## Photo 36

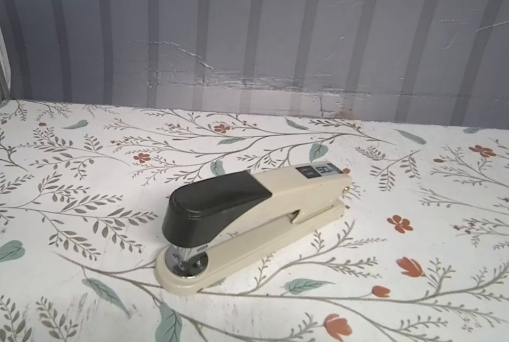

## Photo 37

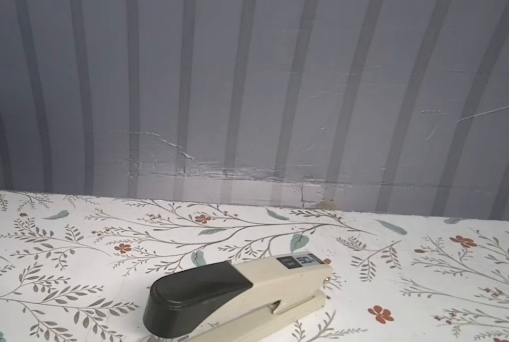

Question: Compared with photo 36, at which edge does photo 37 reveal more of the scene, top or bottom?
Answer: top

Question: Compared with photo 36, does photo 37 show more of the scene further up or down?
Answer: up

